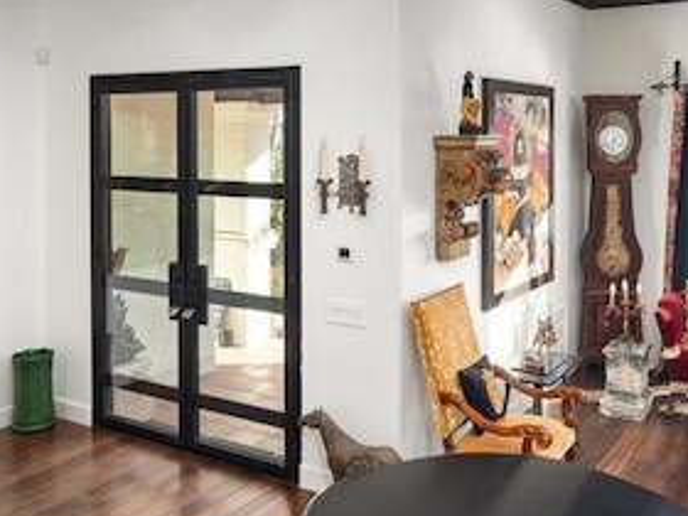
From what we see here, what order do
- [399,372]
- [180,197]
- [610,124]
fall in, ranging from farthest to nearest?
[610,124] > [180,197] > [399,372]

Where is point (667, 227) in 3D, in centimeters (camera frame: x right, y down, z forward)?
(262, -25, 664)

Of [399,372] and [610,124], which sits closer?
[399,372]

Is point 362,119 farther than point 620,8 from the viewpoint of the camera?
No

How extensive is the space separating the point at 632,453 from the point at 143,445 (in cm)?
314

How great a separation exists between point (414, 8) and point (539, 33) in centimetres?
192

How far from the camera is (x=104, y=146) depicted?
5.78 metres

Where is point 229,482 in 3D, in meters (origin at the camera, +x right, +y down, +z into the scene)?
(-0.65, 1.30, 4.95)

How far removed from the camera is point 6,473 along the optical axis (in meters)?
5.15

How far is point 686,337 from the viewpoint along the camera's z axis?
19.0ft

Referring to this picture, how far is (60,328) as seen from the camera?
6.10m

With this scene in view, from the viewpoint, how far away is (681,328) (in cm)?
582

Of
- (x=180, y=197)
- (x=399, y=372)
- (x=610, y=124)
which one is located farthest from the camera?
(x=610, y=124)

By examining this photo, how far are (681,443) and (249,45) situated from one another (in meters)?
3.70

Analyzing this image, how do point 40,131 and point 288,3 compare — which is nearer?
point 288,3

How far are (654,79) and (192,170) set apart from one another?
3821mm

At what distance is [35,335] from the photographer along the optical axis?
20.2 ft

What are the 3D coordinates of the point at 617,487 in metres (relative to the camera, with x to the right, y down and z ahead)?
(0.83, 0.70, 2.48)

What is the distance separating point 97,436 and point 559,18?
4.49m

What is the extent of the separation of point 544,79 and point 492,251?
5.25ft

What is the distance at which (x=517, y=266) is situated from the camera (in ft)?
18.8

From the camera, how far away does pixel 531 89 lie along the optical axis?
19.0 feet

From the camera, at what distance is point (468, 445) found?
14.0 feet
